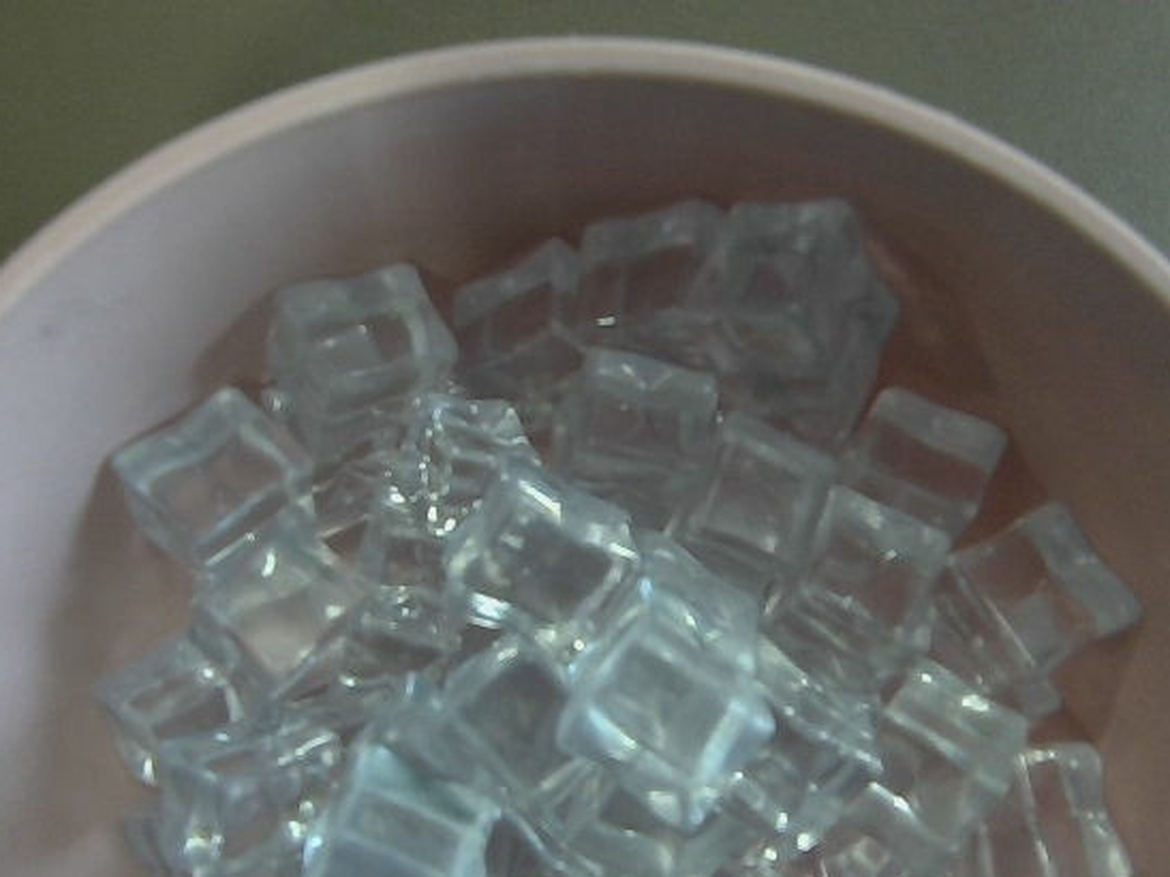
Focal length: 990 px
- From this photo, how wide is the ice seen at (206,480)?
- about 2.8cm
